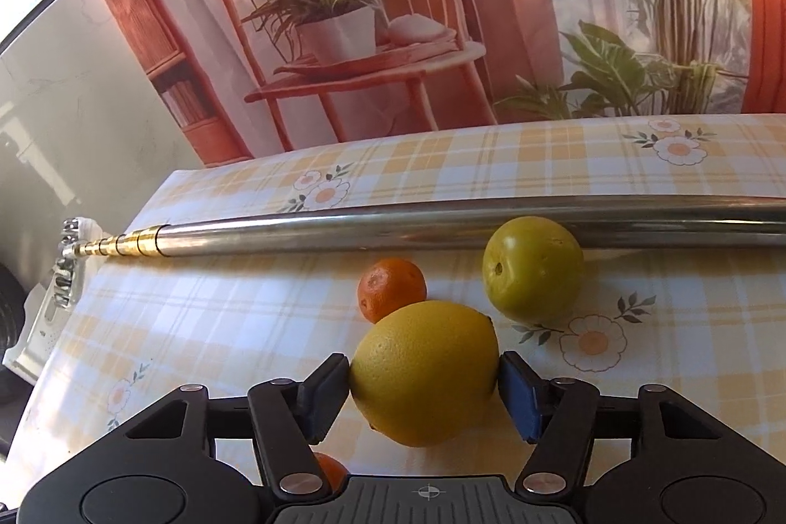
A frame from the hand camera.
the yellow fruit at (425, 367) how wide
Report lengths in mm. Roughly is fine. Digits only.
46
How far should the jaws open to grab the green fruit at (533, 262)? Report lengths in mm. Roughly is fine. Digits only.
44
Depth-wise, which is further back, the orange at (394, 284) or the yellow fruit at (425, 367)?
orange
